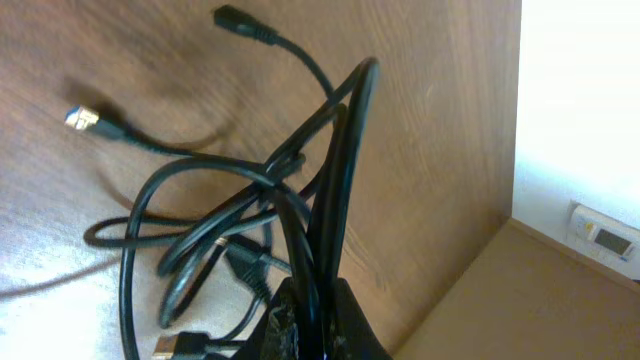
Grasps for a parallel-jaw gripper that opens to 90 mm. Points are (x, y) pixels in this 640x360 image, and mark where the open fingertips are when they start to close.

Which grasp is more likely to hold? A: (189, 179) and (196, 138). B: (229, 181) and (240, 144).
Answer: B

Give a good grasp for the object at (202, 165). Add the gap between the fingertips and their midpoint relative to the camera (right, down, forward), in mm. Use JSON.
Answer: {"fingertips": [[226, 183], [232, 141]], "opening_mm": 40, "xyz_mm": [-80, -15, 283]}

